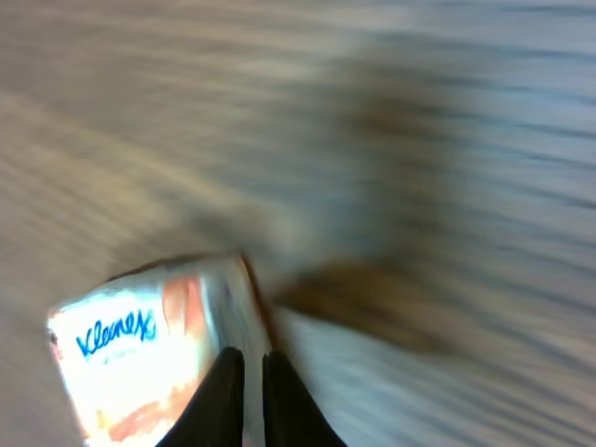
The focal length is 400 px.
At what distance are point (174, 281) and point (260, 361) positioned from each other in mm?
33

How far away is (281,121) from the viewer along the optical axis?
106mm

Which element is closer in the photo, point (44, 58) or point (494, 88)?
point (494, 88)

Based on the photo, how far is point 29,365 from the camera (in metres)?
0.142

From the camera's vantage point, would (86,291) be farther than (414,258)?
Yes

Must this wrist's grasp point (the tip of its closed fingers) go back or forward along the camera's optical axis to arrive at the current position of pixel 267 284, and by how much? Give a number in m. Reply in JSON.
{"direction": "forward", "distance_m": 0.020}

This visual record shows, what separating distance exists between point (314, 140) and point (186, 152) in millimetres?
37

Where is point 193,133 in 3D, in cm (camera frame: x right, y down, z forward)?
(-3.0, -2.6, 11.2)

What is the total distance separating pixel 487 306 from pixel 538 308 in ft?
0.035

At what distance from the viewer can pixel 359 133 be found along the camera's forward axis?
10.2cm

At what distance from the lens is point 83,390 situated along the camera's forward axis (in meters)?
0.101

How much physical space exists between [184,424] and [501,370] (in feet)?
0.263

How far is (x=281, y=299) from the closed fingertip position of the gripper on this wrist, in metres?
0.024

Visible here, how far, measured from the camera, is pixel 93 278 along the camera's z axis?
128 millimetres

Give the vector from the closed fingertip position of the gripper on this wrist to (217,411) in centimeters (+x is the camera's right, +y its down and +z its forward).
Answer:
(-0.3, -0.4, -3.1)

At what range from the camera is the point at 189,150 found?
0.113 metres

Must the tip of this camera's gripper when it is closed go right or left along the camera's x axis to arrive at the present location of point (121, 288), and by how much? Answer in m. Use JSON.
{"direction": "left", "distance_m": 0.037}

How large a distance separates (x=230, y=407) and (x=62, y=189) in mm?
98

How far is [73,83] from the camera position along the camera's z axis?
11.8 centimetres

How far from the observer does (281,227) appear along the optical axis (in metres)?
0.111

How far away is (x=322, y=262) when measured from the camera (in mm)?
109

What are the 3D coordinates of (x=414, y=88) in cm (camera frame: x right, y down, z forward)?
(2.7, -3.2, 9.8)

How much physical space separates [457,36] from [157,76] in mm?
78

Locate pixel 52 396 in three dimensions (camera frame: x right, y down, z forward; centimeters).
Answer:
(-9.2, 6.5, 14.2)
